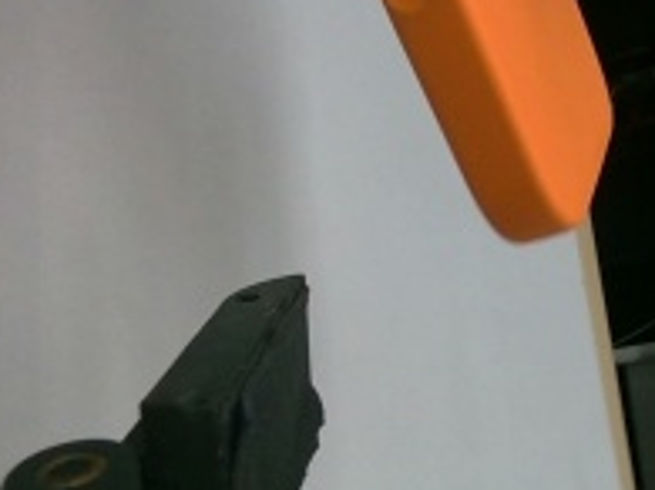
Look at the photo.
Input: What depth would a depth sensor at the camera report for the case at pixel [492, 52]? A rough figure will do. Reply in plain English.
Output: Approximately 0.10 m.
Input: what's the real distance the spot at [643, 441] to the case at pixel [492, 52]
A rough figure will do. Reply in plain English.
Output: About 1.79 m apart.
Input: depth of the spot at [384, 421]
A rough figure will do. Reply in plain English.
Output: About 0.28 m from the camera.
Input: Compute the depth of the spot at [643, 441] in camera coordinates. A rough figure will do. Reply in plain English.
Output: It's about 1.64 m away.
